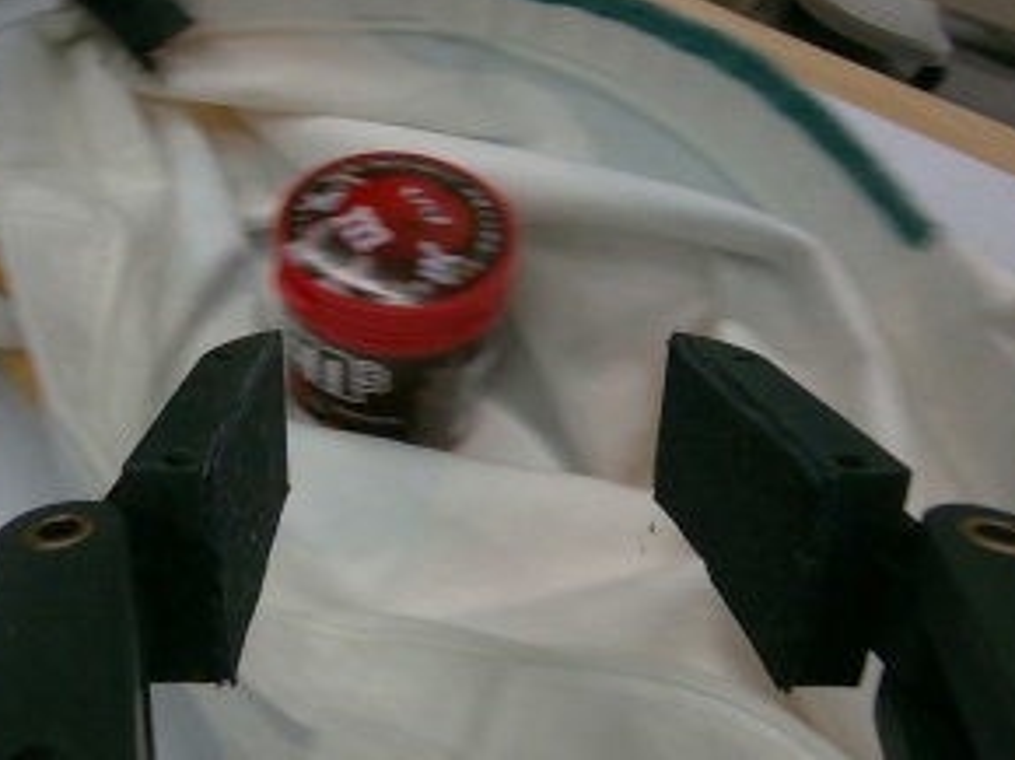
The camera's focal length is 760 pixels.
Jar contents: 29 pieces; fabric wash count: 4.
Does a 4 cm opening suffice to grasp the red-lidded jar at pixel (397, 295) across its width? no
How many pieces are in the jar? The jar has 29 pieces in it.
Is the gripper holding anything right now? No, its jaws are open with nothing held between them.
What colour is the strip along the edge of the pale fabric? The strip is dark green.
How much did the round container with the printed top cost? I can't tell its price from the photo.
